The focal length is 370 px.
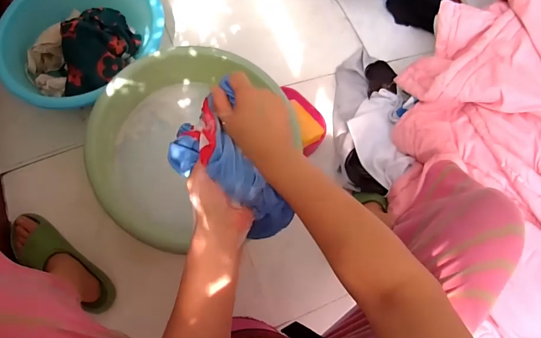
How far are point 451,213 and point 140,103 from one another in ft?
1.973

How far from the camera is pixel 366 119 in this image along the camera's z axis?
819 millimetres

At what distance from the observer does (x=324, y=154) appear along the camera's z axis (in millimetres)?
848

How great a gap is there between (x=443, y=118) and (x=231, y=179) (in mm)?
541

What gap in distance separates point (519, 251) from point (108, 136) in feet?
2.264

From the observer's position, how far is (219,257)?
0.393 m

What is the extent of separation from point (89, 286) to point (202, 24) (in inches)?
26.10

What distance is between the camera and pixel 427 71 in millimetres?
773

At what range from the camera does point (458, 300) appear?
0.370 m

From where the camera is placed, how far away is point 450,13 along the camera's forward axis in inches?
29.37

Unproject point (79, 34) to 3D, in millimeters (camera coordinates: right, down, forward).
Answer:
(-374, -280, 635)

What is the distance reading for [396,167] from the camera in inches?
29.72

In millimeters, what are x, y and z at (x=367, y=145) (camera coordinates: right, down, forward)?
(212, -50, 784)

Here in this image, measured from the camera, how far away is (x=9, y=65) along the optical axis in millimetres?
608

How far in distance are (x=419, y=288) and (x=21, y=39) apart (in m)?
0.872

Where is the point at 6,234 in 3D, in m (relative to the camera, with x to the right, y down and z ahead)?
(-0.525, 0.136, 0.594)

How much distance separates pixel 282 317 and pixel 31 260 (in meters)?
0.527

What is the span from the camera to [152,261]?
792 mm
